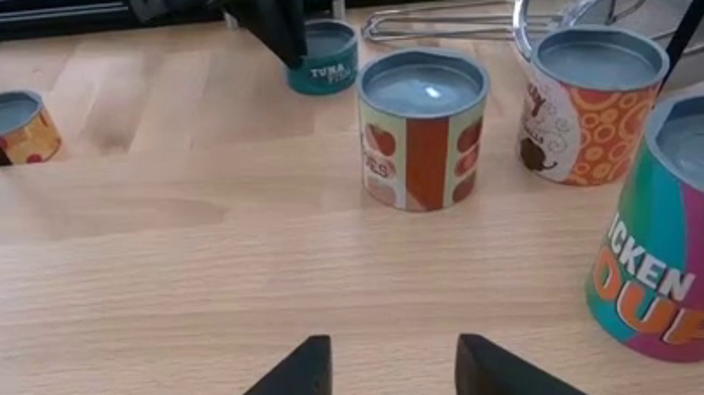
Width-wise, the green-and-red labelled can near (x=425, y=85) comes in at six centimetres.
Judging by eye, the green-and-red labelled can near (x=425, y=85) is twenty-nine centimetres from the camera.
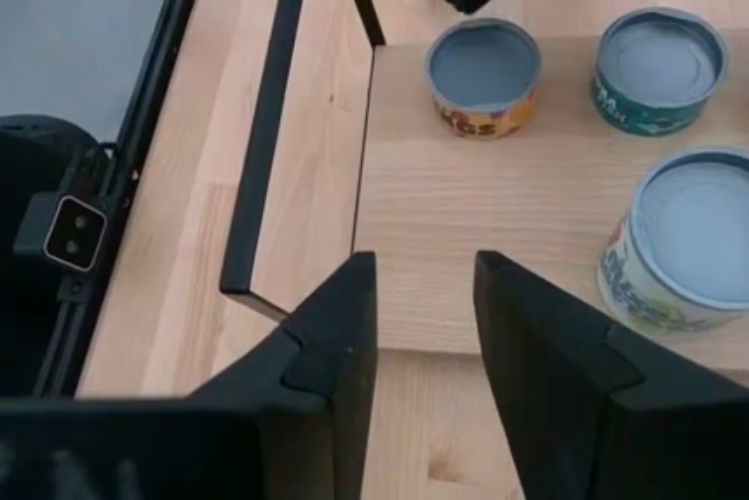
Width-wise, the teal tin near (x=664, y=53) comes in at six centimetres.
Judging by eye, the teal tin near (x=664, y=53) is thirty-one centimetres from the camera.
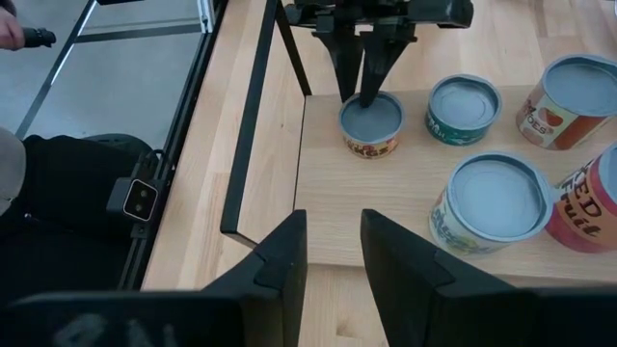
Judging by eye, the teal tin near (x=464, y=111) is thirty-one centimetres from the camera.
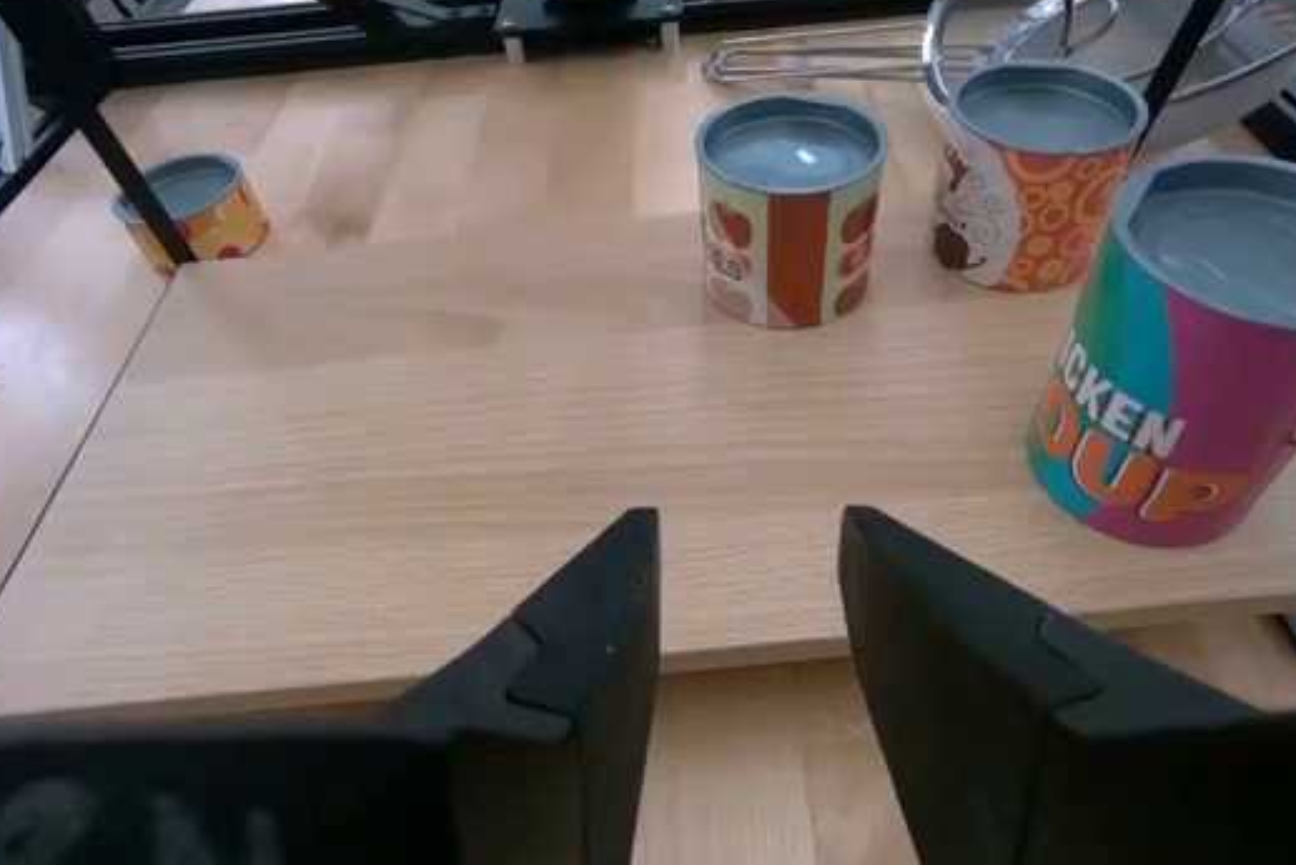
Judging by eye, the green-and-red labelled can near (x=790, y=146) is twenty-nine centimetres from the camera.
